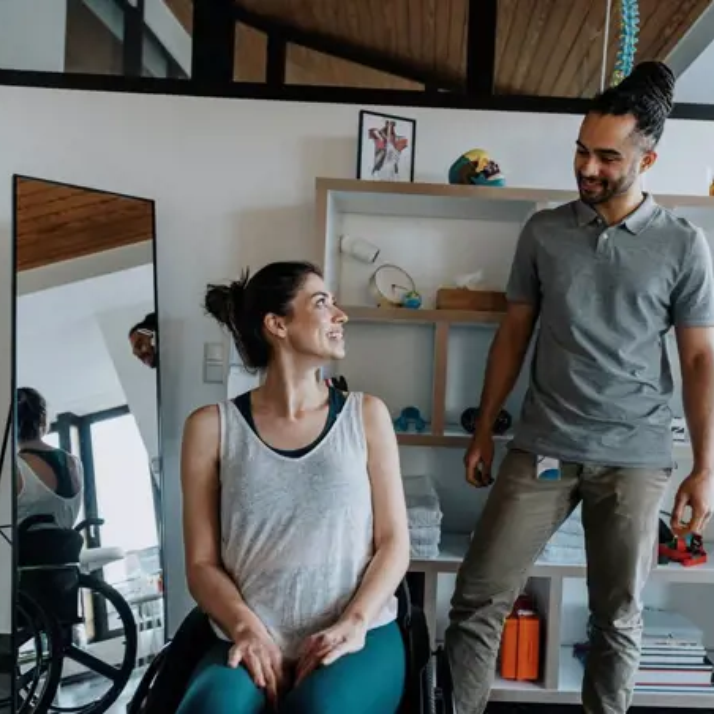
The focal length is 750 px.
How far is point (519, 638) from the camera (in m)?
2.180
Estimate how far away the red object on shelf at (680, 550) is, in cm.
219.9
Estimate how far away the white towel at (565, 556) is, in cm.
215.8
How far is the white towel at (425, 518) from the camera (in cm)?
212.7
